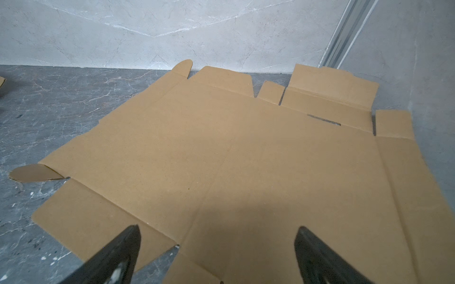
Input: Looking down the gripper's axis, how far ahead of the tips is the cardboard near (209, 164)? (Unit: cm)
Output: 12.1
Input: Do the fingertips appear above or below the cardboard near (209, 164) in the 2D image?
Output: below
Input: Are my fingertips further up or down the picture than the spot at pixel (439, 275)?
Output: up
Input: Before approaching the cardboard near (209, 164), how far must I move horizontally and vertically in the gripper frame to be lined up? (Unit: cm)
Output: left 0.9; down 3.5
